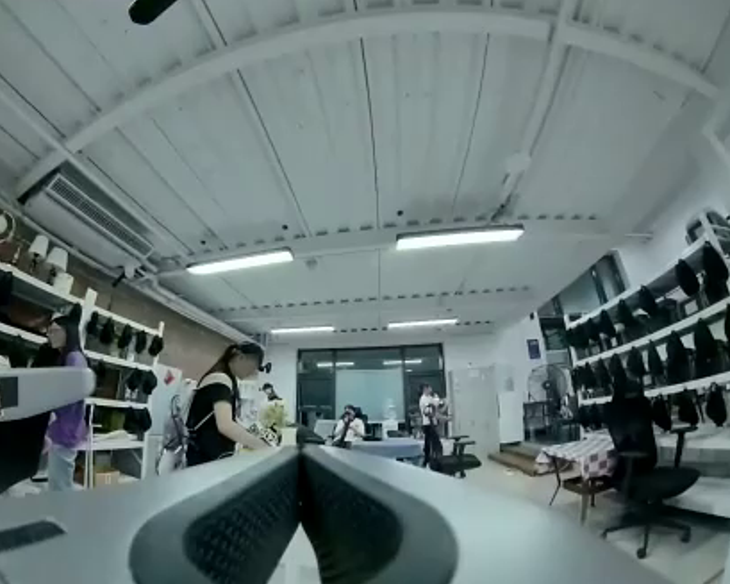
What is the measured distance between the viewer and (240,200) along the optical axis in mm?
2342

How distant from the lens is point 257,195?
231.8 cm

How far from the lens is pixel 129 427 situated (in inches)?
76.15

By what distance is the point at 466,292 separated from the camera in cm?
470.0

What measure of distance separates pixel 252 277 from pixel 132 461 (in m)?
2.916

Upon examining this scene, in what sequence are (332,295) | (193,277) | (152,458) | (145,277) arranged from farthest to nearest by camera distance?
(332,295) → (193,277) → (145,277) → (152,458)

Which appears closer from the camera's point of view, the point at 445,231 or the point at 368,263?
the point at 445,231

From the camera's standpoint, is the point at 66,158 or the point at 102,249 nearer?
the point at 66,158

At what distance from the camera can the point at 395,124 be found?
185.0 cm

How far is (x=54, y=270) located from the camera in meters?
1.389

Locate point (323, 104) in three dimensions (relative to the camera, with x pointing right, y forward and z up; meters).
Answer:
(-0.223, 1.639, 1.276)

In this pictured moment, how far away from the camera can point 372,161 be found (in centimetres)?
214.9

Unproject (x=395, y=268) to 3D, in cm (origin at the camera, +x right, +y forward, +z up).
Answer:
(42.7, 383.2, 32.3)

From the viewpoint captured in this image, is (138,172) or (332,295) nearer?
(138,172)

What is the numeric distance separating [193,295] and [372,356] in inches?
137.95

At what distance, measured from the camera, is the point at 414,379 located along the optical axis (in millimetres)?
5044

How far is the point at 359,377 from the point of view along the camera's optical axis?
5.005 m

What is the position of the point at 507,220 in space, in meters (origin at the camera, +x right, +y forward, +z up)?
(1.619, 2.973, 0.802)

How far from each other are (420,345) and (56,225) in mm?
5818

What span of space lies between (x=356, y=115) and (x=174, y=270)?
2.804m

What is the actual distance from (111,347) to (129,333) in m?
0.244

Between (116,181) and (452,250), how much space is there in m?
3.798

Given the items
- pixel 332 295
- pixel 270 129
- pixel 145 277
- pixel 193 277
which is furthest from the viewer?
pixel 332 295
